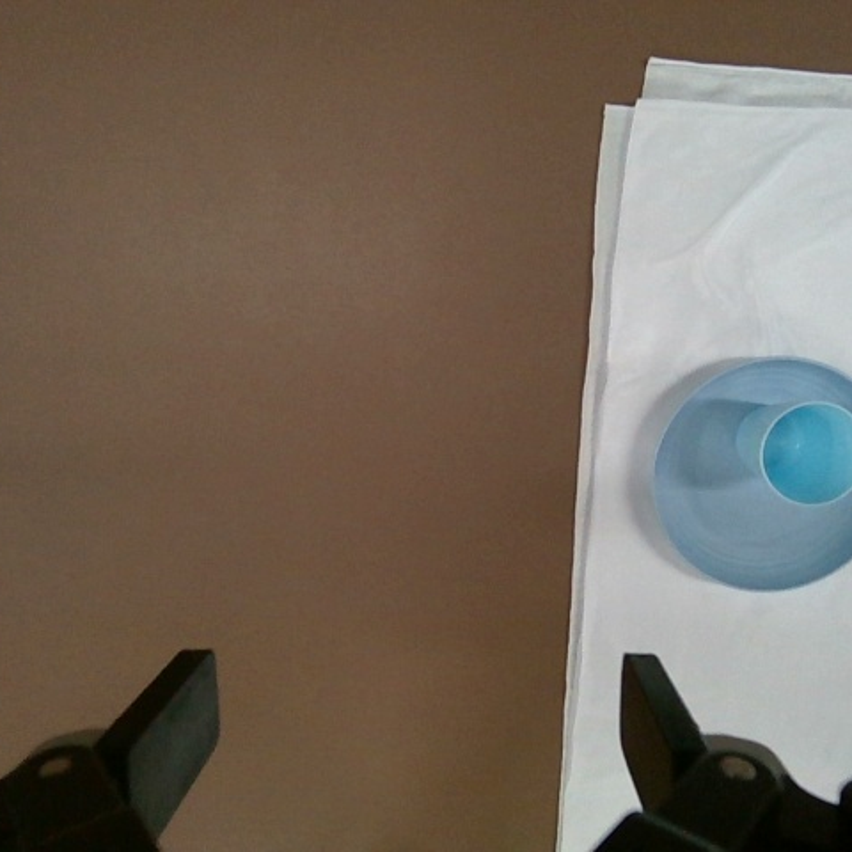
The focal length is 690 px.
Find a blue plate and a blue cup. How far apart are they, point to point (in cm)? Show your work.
Blue plate: at (753, 540), depth ≈ 58.7 cm
Blue cup: at (808, 448), depth ≈ 55.7 cm
Offset across the image ≈ 8.6 cm
Depth offset = 58.7 - 55.7 = 3.0 cm
Straight-line distance = sqrt(offset across the image^2 + depth offset^2) = sqrt(8.6^2 + 3.0^2) = 9.1 cm
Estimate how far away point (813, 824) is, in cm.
9.9
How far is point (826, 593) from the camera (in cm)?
59.8
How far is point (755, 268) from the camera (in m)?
0.555
